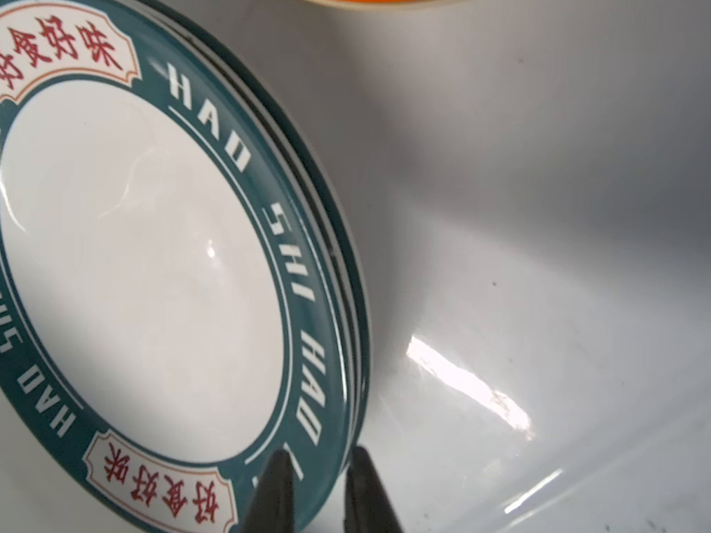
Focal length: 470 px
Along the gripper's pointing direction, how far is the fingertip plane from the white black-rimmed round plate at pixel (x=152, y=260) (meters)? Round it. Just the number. 0.07
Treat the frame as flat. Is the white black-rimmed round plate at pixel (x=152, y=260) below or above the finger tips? above
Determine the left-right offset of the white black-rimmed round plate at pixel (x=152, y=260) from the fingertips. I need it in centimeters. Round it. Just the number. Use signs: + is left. 5
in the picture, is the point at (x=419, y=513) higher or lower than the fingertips lower
